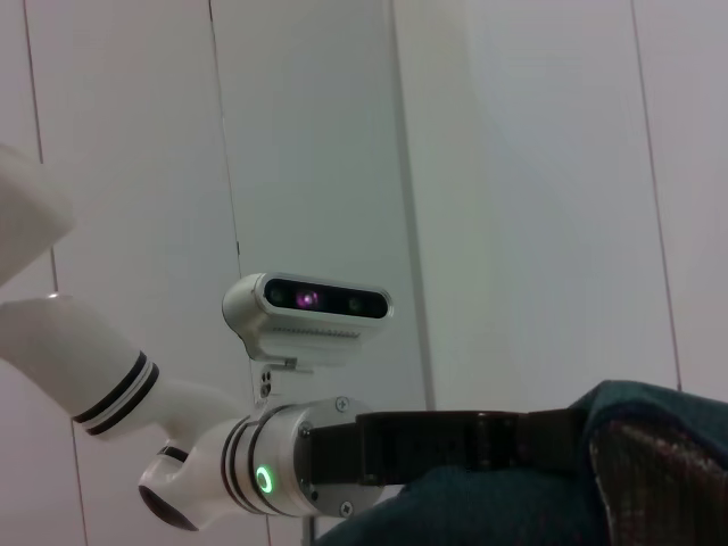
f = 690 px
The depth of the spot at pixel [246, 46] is 4 feet.
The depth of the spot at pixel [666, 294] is 2 feet.
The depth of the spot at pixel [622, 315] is 2 feet.
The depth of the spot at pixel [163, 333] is 4 feet.
